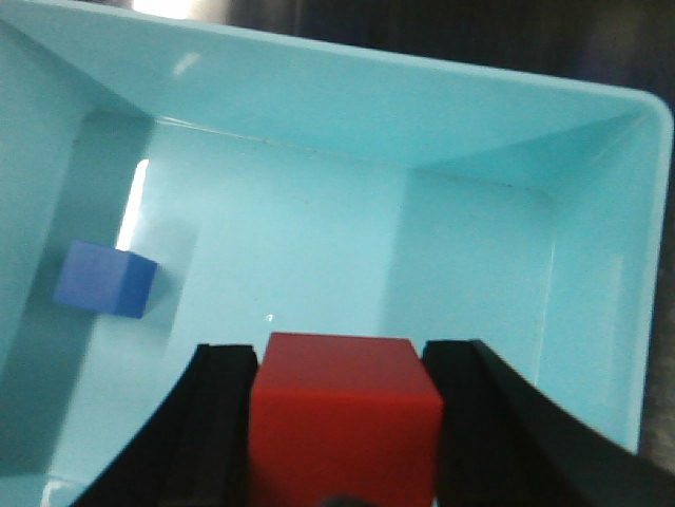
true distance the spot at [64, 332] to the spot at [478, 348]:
278 millimeters.
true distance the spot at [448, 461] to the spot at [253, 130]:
270 millimeters.
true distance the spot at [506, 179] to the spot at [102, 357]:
262 millimeters.
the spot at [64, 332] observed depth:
311 millimeters.
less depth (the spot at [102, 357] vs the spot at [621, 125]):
The spot at [621, 125].
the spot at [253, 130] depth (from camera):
327 millimeters.
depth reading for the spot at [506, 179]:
317 millimeters.
